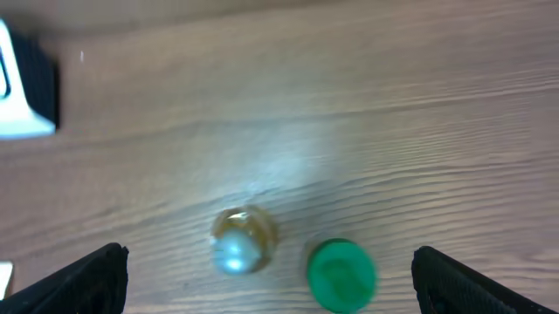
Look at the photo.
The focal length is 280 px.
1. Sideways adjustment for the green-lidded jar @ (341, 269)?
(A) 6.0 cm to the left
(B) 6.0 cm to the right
(B) 6.0 cm to the right
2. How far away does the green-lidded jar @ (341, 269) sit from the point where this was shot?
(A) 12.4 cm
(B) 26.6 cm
(B) 26.6 cm
